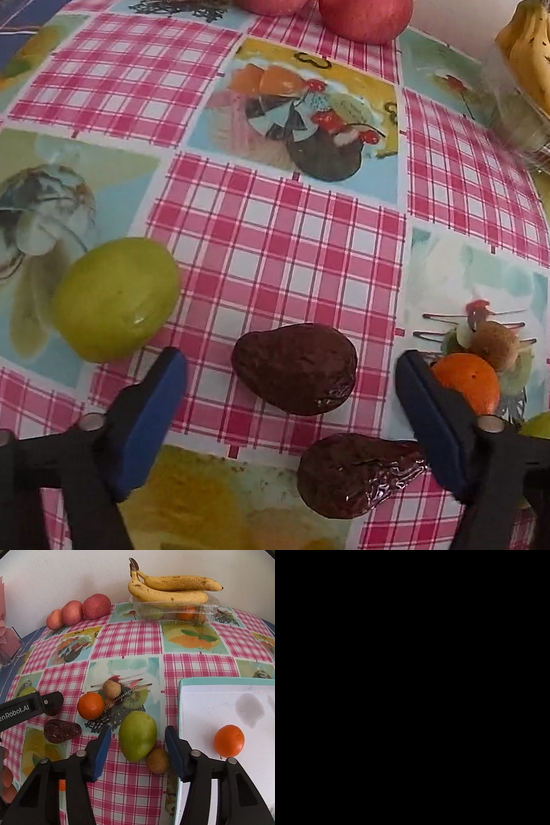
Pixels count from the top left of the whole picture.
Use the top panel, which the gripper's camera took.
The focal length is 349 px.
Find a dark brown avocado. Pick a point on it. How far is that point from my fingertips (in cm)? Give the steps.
Where the fingertips would meet: at (286, 349), depth ≈ 13.1 cm
Dark brown avocado: at (295, 375), depth ≈ 11.4 cm
Forward = object depth − fingertip depth = 11.4 − 13.1 = -1.7 cm
Right of the fingertips ≈ 0.3 cm
Down from the fingertips ≈ 0.5 cm
Total distance = √(forward² + right² + down²) = √((-1.7)² + 0.3² + 0.5²) = 1.8 cm
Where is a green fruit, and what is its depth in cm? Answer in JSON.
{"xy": [115, 299], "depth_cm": 10.0}
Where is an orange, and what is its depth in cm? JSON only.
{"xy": [466, 381], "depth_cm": 12.3}
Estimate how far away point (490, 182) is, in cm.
20.3
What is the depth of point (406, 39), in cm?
27.0
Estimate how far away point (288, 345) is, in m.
0.116
